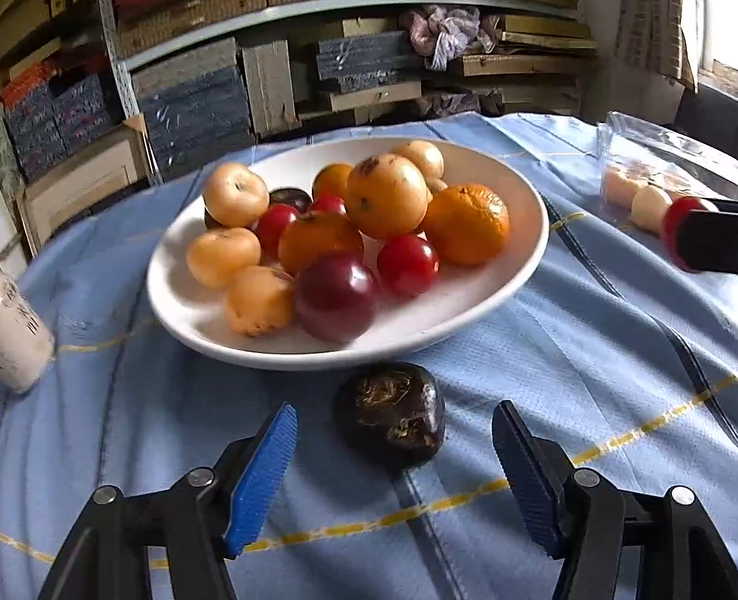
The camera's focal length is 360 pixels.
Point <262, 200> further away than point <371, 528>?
yes

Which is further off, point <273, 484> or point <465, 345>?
I'd go with point <465, 345>.

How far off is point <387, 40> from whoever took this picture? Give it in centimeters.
106.8 centimetres.

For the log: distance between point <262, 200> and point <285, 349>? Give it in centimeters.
10.9 centimetres

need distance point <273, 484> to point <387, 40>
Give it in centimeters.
Straight line: 140.9 centimetres.

